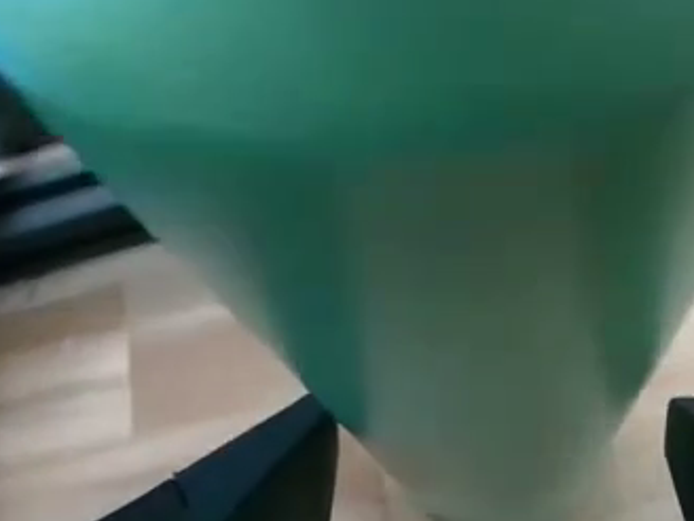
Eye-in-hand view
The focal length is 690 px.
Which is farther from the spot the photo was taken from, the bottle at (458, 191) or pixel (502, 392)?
pixel (502, 392)

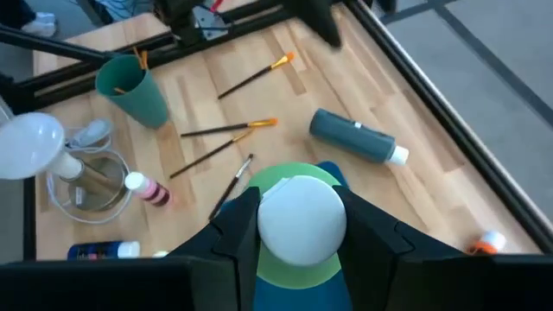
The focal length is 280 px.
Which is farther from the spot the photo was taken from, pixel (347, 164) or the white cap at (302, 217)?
pixel (347, 164)

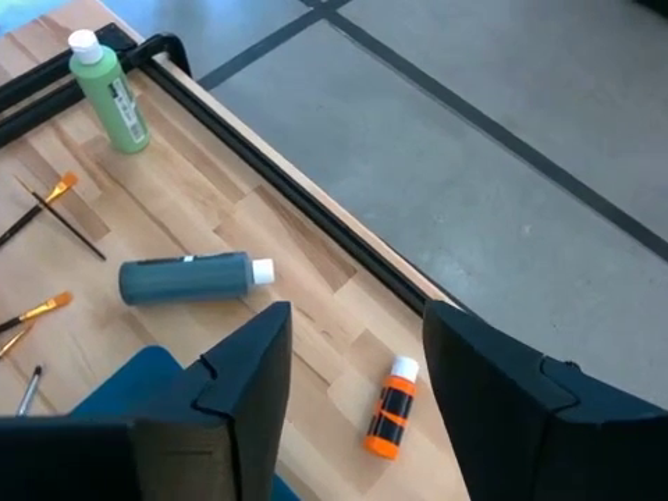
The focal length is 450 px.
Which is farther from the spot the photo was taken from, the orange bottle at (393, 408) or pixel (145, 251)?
pixel (145, 251)

